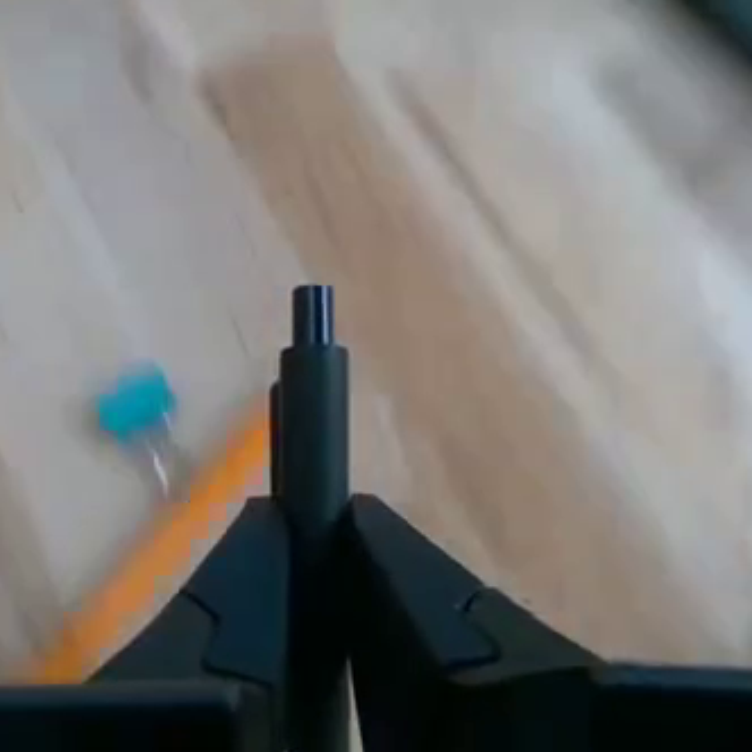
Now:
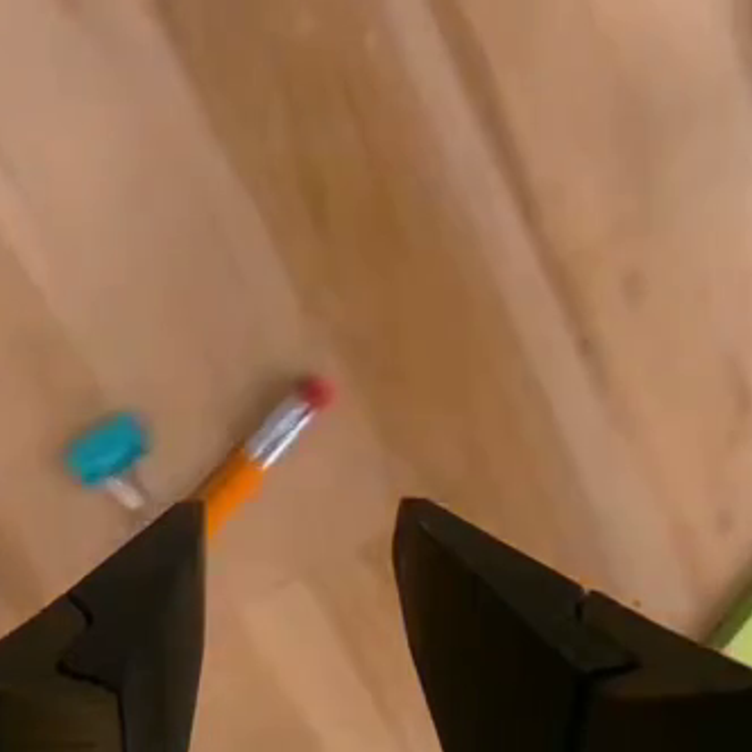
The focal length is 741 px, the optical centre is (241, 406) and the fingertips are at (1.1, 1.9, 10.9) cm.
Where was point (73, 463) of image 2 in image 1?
[96, 422]
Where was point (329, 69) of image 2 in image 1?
[335, 140]
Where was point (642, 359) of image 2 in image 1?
[623, 345]
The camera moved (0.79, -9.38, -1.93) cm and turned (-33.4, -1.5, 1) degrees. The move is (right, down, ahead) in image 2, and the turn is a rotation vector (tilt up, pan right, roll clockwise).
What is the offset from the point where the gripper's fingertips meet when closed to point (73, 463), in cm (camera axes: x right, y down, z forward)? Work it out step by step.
Match in image 1: (96, 422)
Lens distortion: small
Corrected for the turn = (96, 422) rotated by (33.4, 1.5, -1) degrees = (89, -56)
Shift in y = -56 - 463 = -519 px
Pixels from centre = -56 - 406 = -462 px
Depth = (focal length × move down - pixels from centre × move ahead) / shift = (741 × (-9.38) - (-462) × (-1.93)) / (-519) = (-6950.58 - 891.66) / (-519) = -7842.24 / (-519) = 15.1 cm
Right of the camera = (x - centre x) × depth / focal length = (73 - 241) × 15.1 / 741 = -3.4 cm
Down from the camera = (y - centre y) × depth / focal length = (463 - 406) × 15.1 / 741 = 1.2 cm
Offset = (right, down, depth) - fingertips = (-3.4, 1.2, 15.1) - (1.1, 1.9, 10.9) = (-4.5, -0.7, 4.2) cm
Between the fingers? no
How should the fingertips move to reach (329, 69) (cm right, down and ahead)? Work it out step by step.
Match in image 1: (335, 140)
Lens distortion: small
Corrected for the turn = (335, 140) rotated by (33.4, 1.5, -1) degrees = (402, -590)
Shift in y = -590 - 69 = -659 px
Pixels from centre = -590 - 406 = -996 px
Depth = (focal length × move down - pixels from centre × move ahead) / shift = (741 × (-9.38) - (-996) × (-1.93)) / (-659) = (-6950.58 - 1922.28) / (-659) = -8872.86 / (-659) = 13.5 cm
Right of the camera = (x - centre x) × depth / focal length = (329 - 241) × 13.5 / 741 = 1.6 cm
Down from the camera = (y - centre y) × depth / focal length = (69 - 406) × 13.5 / 741 = -6.1 cm
Offset = (right, down, depth) - fingertips = (1.6, -6.1, 13.5) - (1.1, 1.9, 10.9) = (0.5, -8.0, 2.6) cm
Between the fingers? no
